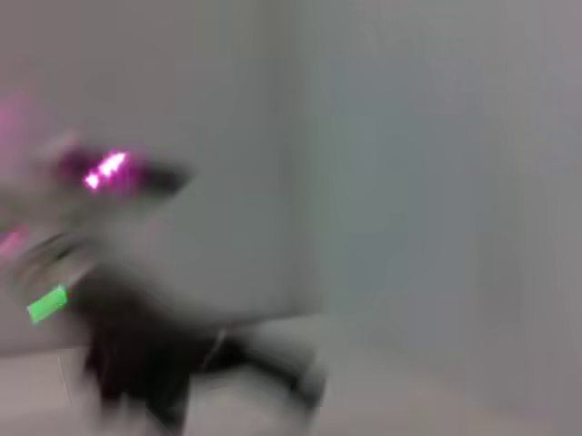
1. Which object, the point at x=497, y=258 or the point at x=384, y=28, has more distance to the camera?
the point at x=384, y=28
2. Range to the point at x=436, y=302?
60.7 cm
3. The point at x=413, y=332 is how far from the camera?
64.3 cm
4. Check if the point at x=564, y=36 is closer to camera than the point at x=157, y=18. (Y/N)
Y
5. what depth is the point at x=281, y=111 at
81.1 cm
